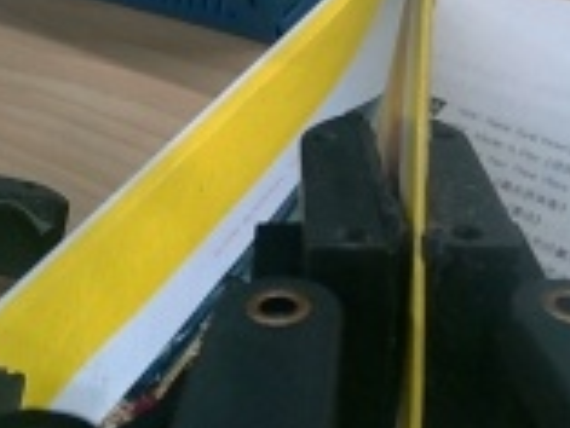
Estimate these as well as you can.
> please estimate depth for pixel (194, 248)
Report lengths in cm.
That's 18.8 centimeters.
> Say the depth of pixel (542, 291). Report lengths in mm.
Approximately 76 millimeters.
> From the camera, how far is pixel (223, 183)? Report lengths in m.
Somewhere near 0.193 meters.
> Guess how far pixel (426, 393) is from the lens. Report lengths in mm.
About 83 millimeters.
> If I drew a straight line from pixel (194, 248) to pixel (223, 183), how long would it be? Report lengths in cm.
Estimated: 1.7 centimeters.
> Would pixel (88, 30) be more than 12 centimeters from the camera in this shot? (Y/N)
Y
